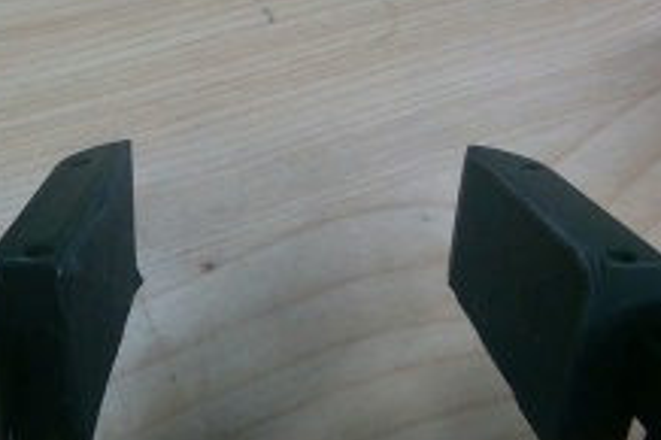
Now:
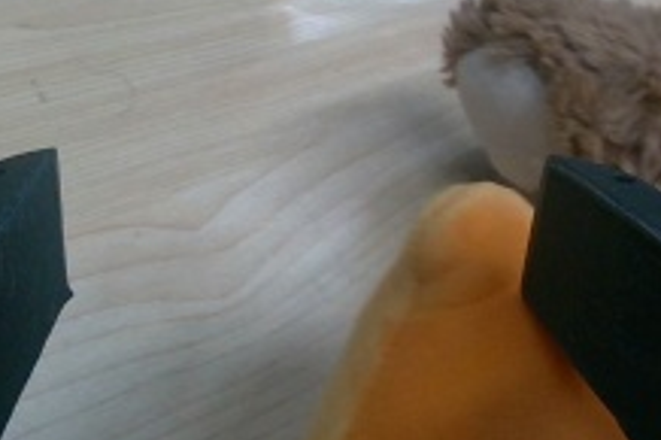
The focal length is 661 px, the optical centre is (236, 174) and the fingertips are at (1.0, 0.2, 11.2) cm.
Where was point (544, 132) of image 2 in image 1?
out of view
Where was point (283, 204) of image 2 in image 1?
[629, 180]
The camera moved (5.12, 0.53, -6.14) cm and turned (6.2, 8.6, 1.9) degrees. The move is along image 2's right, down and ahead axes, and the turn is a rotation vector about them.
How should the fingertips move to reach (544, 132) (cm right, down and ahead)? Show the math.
Same point in image 1: out of view, so can't triangulate
Estimated depth ≈ 17.9 cm
Right of the camera = (x − centre x) × depth / focal length = (544 − 236) × 17.9 / 661 = 8.3 cm
Down from the camera = (y − centre y) × depth / focal length = (132 − 174) × 17.9 / 661 = -1.1 cm
Offset = (right, down, depth) − fingertips = (8.3, -1.1, 17.9) − (1.0, 0.2, 11.2) = (7.3, -1.3, 6.7) cm
Between the fingers? no
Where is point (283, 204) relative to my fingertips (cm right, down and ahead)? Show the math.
Same point in image 1: (629, 180)
Lens distortion: small
Without the rotation = (629, 180) rotated by (-6.2, -8.6, -1.9) degrees = (508, 238)
Disparity in x = 508 − 283 = 225 px
Pixels from centre = 508 − 236 = 272 px
Depth = (focal length × move right − pixels from centre × move ahead) / disparity = (661 × 5.12 − 272 × (-6.14)) / 225 = (3384.32 − (-1670.08)) / 225 = 5054.4 / 225 = 22.5 cm
Right of the camera = (x − centre x) × depth / focal length = (283 − 236) × 22.5 / 661 = 1.6 cm
Down from the camera = (y − centre y) × depth / focal length = (204 − 174) × 22.5 / 661 = 1.0 cm
Offset = (right, down, depth) − fingertips = (1.6, 1.0, 22.5) − (1.0, 0.2, 11.2) = (0.6, 0.8, 11.3) cm
Between the fingers? no
